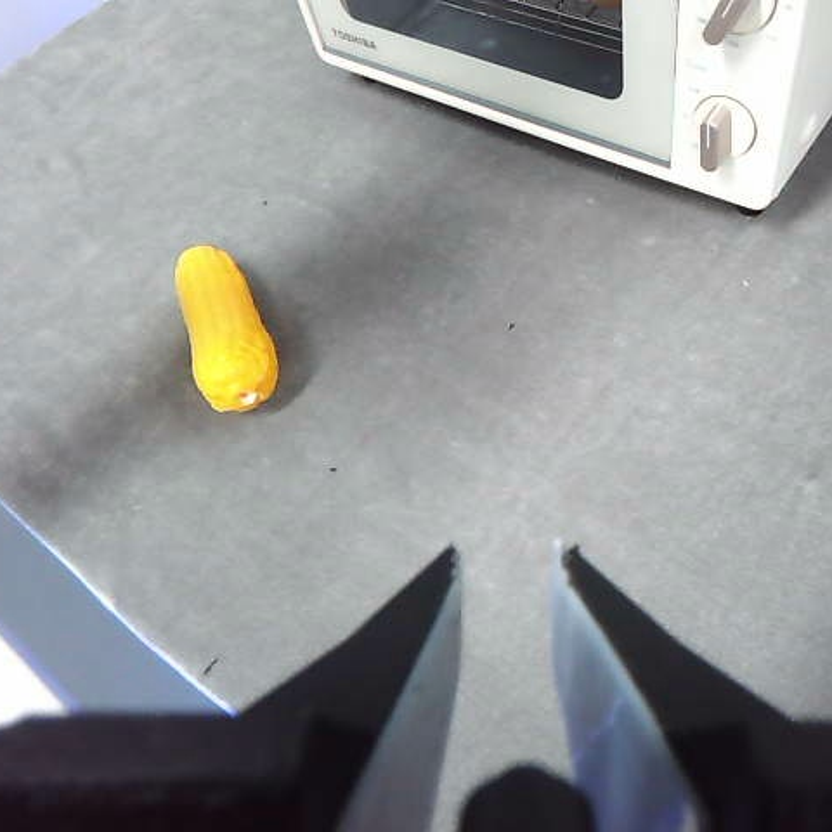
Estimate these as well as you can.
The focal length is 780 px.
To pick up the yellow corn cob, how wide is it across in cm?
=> 4.2 centimeters
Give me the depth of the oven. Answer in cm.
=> 43.4 centimeters
